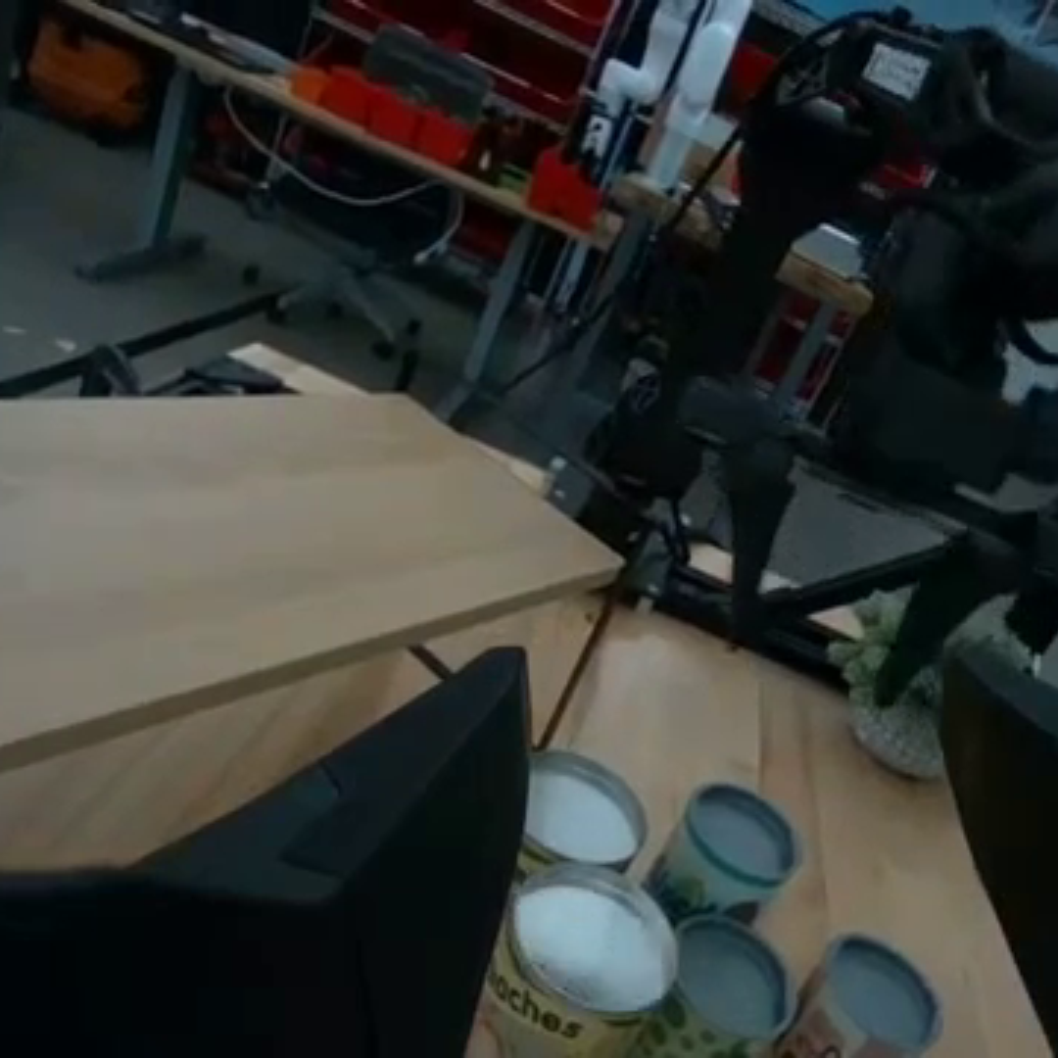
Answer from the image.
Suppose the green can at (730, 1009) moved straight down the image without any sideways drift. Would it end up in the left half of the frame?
No.
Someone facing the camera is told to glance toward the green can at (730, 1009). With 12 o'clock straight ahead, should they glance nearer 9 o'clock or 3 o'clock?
9 o'clock.
